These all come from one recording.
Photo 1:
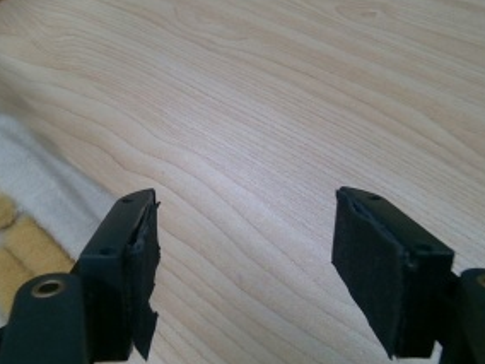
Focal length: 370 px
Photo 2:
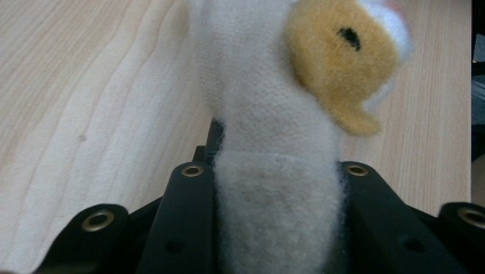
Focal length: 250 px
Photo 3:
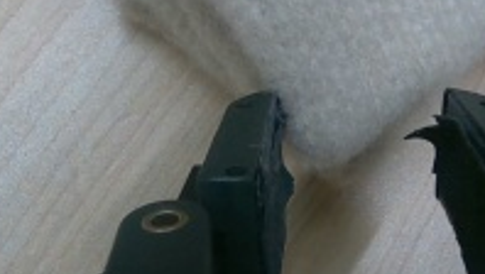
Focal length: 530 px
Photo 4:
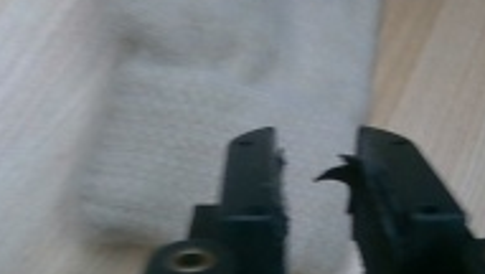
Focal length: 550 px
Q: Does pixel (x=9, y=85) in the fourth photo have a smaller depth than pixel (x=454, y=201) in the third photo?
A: no
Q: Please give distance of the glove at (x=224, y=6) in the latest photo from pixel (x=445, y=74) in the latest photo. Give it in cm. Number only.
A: 8.6
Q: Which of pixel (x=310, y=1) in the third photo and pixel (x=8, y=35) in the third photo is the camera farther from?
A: pixel (x=8, y=35) in the third photo
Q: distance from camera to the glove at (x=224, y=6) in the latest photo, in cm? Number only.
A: 17.7
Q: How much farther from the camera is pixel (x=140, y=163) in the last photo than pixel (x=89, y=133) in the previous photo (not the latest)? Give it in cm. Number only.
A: 2.3
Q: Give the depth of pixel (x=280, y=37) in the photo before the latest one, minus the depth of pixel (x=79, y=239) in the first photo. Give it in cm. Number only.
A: -5.4
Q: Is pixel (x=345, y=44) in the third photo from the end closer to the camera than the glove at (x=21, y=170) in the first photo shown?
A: yes
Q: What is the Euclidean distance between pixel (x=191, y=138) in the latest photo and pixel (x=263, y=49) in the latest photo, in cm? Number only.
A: 4.5
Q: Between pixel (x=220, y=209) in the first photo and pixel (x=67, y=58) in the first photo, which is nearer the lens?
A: pixel (x=220, y=209) in the first photo
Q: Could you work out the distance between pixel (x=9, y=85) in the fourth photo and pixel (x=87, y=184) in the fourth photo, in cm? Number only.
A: 4.4
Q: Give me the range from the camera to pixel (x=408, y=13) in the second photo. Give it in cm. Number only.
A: 21.0
